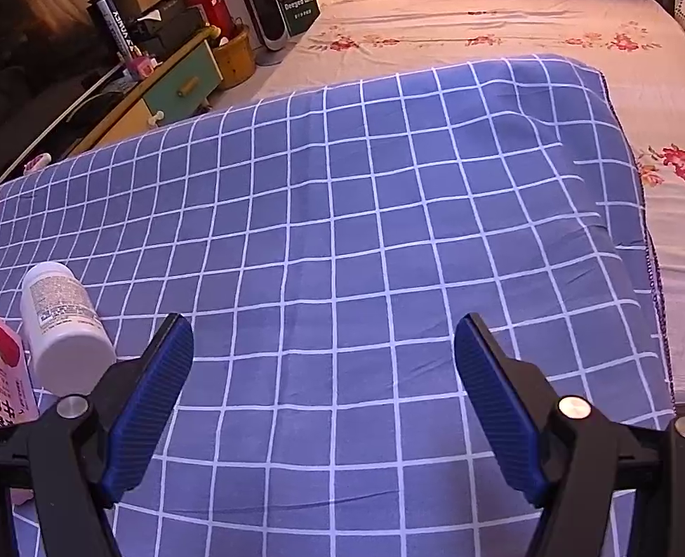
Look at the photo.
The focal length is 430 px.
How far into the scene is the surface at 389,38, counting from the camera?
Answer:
About 1583 mm.
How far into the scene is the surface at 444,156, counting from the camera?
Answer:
About 245 mm.
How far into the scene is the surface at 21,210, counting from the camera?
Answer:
About 330 mm.
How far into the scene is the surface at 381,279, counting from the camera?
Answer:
About 211 mm.
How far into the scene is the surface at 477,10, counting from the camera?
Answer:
About 1598 mm.
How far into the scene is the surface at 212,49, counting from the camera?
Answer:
About 1852 mm.
